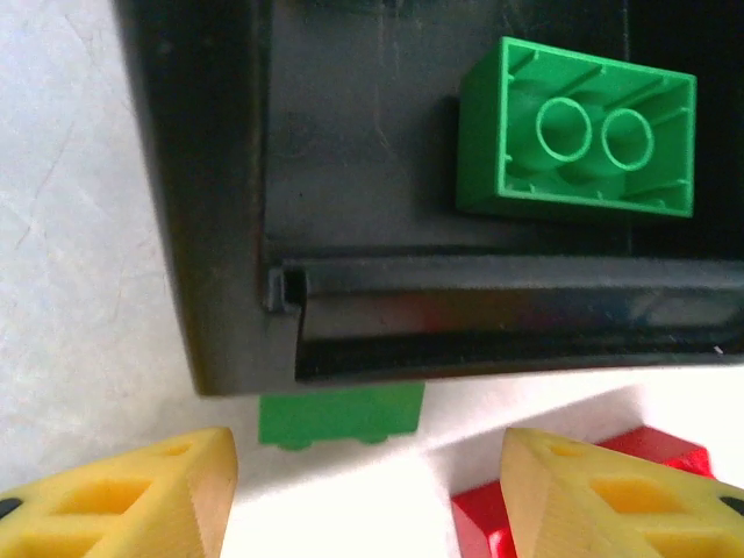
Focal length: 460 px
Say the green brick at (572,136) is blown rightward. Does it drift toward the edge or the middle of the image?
The edge.

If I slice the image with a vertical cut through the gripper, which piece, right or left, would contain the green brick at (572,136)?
Right.

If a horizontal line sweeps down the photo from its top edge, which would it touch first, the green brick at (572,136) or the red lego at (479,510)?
The green brick.

